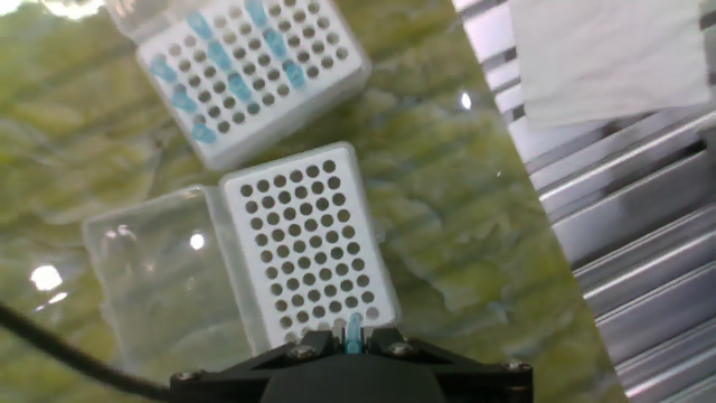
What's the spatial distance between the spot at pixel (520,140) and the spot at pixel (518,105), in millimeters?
28 mm
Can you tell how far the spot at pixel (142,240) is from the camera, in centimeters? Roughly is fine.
42 cm
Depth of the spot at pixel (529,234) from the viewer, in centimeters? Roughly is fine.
41 cm
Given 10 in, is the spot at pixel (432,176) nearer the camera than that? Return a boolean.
False
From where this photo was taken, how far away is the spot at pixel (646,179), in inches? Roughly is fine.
16 in
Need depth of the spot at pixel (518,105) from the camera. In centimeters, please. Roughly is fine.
41 cm
